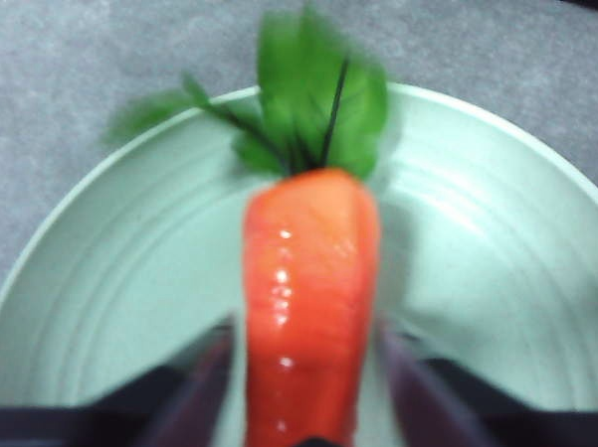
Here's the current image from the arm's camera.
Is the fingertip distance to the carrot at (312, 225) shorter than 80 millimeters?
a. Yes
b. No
a. Yes
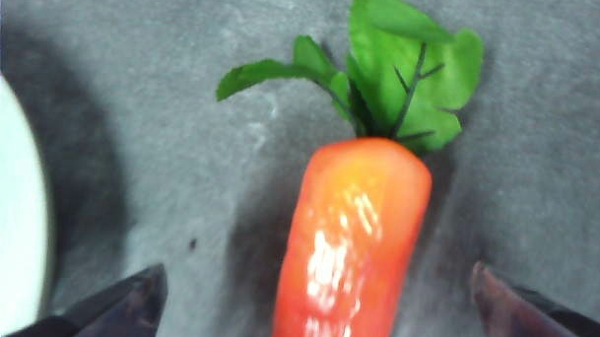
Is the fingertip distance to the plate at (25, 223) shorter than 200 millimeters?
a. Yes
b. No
a. Yes
